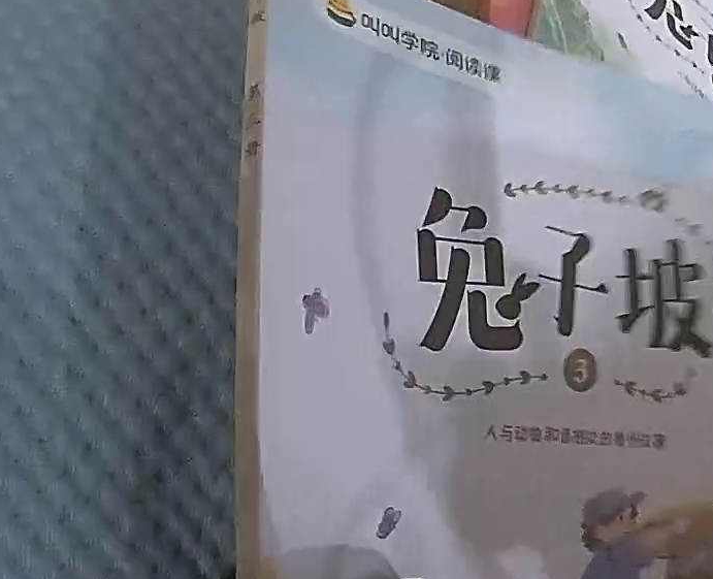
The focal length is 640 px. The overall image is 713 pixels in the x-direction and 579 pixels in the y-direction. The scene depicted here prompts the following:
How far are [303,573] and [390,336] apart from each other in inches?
2.00

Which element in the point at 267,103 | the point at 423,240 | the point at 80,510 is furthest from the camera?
the point at 423,240

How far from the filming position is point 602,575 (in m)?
0.15

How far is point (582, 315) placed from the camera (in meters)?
0.16

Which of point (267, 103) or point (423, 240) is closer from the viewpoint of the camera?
point (267, 103)

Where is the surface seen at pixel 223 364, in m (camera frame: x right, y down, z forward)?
(-0.024, 0.013, 0.111)

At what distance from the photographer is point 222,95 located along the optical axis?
0.396ft

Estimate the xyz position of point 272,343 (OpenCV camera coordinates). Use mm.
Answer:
(-14, 9, 109)

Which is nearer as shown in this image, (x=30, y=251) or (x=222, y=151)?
(x=30, y=251)

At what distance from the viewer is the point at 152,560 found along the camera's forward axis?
0.10 m

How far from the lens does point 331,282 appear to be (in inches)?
4.77

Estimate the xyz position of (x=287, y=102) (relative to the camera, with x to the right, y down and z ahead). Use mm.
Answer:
(-12, -35, 116)

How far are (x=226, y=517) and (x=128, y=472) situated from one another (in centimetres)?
2.0

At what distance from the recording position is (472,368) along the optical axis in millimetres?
145

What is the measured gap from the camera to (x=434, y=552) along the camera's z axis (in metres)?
0.13

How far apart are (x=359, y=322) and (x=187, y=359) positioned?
3.5 cm

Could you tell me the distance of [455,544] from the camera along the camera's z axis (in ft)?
0.44

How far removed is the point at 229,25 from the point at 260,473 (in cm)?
9.1

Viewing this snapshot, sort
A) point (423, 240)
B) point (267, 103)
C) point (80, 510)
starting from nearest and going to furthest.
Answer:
1. point (80, 510)
2. point (267, 103)
3. point (423, 240)

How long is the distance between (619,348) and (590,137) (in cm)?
5.9

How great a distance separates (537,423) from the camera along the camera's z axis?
15.2 cm

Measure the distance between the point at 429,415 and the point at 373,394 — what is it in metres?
0.02

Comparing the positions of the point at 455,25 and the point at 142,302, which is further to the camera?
the point at 455,25
